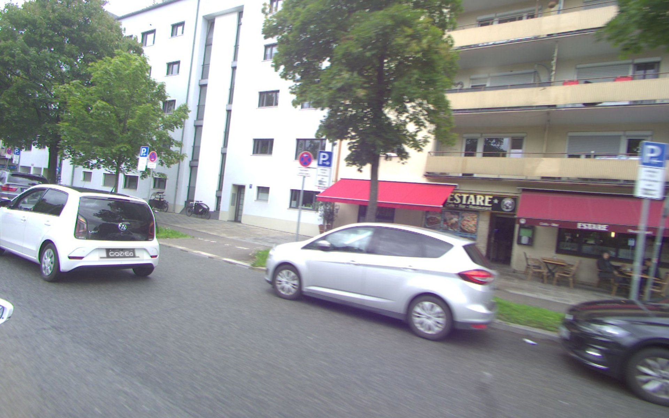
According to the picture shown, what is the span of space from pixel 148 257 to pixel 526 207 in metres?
12.1

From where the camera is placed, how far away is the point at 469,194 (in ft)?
49.4

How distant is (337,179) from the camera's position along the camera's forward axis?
18.5 metres

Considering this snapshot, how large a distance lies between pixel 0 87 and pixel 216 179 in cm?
1176

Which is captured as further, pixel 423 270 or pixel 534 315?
pixel 534 315

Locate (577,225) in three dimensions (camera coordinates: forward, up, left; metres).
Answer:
(11.13, -0.21, -7.83)

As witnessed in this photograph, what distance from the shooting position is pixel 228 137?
2260cm

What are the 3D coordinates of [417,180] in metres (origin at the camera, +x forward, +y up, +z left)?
(16.27, 1.74, -3.87)

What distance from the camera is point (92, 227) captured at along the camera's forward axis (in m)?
5.10

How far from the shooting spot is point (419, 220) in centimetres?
1610

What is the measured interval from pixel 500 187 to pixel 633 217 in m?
4.55

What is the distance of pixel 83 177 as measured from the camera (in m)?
32.1

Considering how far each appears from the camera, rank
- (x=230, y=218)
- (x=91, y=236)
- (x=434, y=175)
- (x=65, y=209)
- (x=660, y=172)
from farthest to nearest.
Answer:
1. (x=230, y=218)
2. (x=434, y=175)
3. (x=660, y=172)
4. (x=65, y=209)
5. (x=91, y=236)

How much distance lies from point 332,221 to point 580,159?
1099cm

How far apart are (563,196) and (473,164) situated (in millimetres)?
3499

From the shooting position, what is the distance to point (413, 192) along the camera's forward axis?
49.6 ft

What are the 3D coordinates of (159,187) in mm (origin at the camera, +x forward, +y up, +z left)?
(26631, 2332, 13687)

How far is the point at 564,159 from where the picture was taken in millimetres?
12989

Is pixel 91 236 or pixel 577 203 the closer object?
pixel 91 236

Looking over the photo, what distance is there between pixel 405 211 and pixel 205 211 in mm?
13342

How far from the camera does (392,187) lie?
16070 millimetres

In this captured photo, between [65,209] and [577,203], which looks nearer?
[65,209]

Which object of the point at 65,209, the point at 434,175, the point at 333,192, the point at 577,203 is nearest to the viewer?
the point at 65,209
